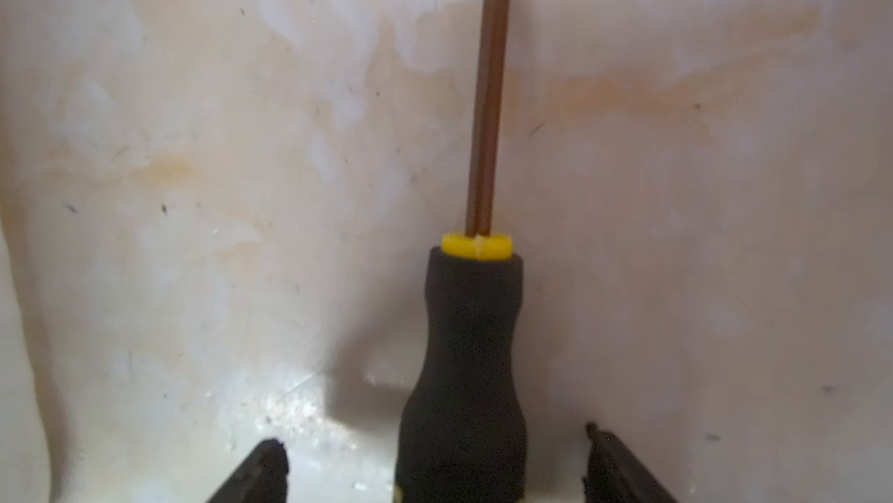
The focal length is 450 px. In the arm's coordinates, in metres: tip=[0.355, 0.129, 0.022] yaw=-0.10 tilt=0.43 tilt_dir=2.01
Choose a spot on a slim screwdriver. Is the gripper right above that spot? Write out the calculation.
Slim screwdriver: pixel (463, 382)
Going straight down, the gripper lands at: (425, 475)
Offset right in the image ≈ 0.009 m
Offset up in the image ≈ 0.024 m
Image right, in the arm's axes = (cos(yaw), sin(yaw)) = (cos(-0.10), sin(-0.10)) = (0.995, -0.100)
Image up, in the arm's axes = (-sin(yaw), cos(yaw)) = (0.100, 0.995)
Move = offset right × image right + offset up × image up = 0.009 × (0.995, -0.100) + 0.024 × (0.100, 0.995) = (0.011, 0.023) m
Target = tip + move = (0.355, 0.129) + (0.011, 0.023) = (0.366, 0.152) m
Distance to move = √(0.011² + 0.023²) = 0.025 m
Lined up (within 0.02 m)? 0.025 ≥ 0.02, so no
